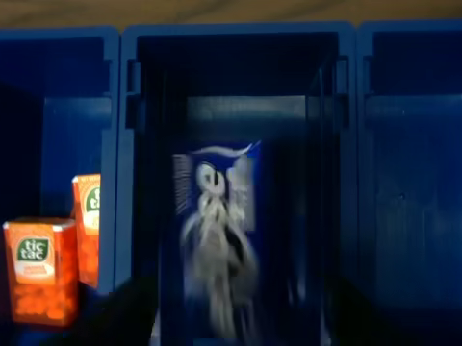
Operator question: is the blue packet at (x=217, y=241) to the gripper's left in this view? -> yes
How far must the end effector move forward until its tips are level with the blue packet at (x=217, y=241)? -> 0.047 m forward.
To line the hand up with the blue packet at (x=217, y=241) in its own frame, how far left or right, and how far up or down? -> 0.015 m left / 0.027 m down.
